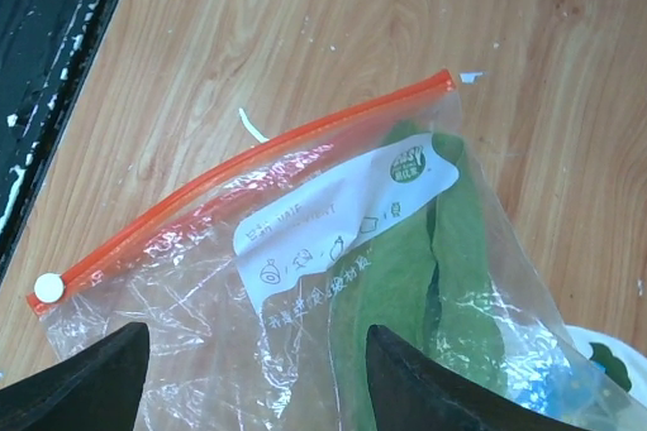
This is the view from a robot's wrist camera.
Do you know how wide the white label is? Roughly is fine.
39 mm.
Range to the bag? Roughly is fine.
245 mm.
